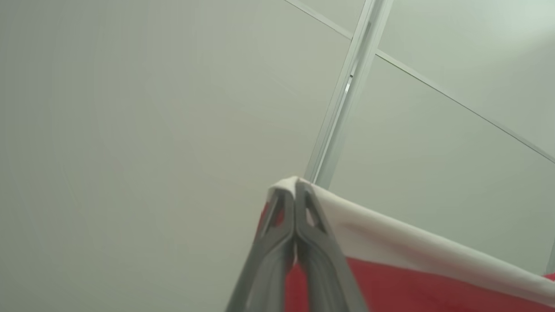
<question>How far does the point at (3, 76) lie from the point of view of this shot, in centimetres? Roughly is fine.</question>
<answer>about 54 centimetres</answer>
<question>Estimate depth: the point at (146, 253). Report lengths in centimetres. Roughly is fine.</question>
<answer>about 59 centimetres</answer>
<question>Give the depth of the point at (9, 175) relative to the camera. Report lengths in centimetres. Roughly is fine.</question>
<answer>about 54 centimetres</answer>
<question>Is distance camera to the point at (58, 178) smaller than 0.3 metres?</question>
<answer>no</answer>
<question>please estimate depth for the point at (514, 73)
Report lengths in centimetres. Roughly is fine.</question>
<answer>about 84 centimetres</answer>
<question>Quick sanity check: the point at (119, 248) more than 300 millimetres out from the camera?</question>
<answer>yes</answer>
